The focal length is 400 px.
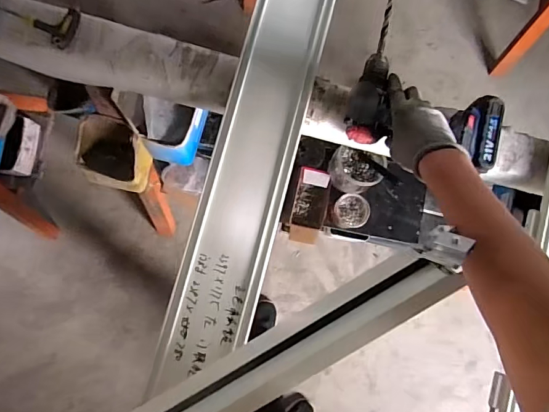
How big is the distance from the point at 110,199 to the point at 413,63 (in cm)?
133.5

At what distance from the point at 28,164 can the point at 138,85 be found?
0.66 meters

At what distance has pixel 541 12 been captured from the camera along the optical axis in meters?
1.38

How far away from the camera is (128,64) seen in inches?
25.24

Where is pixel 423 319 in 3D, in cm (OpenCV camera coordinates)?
(56.6, 43.1, 147.9)

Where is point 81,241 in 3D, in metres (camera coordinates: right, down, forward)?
(-0.690, 0.128, 1.521)

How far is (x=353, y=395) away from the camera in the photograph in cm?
146.2

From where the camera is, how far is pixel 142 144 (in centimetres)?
85.4

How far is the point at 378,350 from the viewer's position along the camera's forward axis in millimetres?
1478

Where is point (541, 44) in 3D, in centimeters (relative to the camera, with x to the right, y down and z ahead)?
(108.8, -65.6, 155.0)

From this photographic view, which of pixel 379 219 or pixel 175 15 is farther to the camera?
pixel 175 15

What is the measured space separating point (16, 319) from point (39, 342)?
11.4 centimetres

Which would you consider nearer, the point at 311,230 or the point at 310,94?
the point at 310,94

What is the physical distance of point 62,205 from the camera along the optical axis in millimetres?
1484

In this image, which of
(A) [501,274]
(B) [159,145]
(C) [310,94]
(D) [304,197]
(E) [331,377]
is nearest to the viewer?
(A) [501,274]

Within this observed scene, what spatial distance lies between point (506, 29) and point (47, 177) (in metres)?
1.82

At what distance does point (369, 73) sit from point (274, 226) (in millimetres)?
285

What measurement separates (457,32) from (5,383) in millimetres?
2189

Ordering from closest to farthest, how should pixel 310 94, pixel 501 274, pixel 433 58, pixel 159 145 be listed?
pixel 501 274 < pixel 310 94 < pixel 159 145 < pixel 433 58

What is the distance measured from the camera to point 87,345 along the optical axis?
1530 mm

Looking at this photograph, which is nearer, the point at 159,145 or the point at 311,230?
the point at 159,145

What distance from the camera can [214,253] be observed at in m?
0.59

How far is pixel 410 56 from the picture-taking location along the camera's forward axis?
168.6cm
